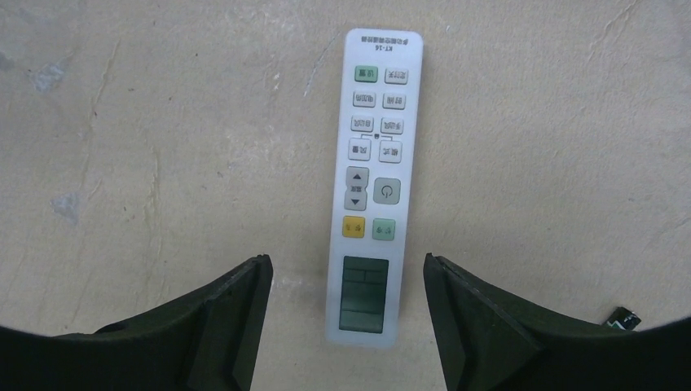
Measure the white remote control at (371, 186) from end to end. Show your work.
Real span: about 14.7 cm
Edge pixels: (358, 344), (385, 30)
Apparent span = sqrt((385 - 358)^2 + (344 - 30)^2) = 315 px
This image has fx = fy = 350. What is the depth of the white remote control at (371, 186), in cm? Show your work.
Depth = focal length * real span / apparent span = 350 * 14.7 / 315 = 16.3 cm
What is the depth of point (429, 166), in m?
0.180
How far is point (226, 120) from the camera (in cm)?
18.4
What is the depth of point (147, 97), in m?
0.185
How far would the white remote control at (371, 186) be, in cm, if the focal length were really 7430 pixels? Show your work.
Depth = focal length * real span / apparent span = 7430 * 14.7 / 315 = 346.7 cm
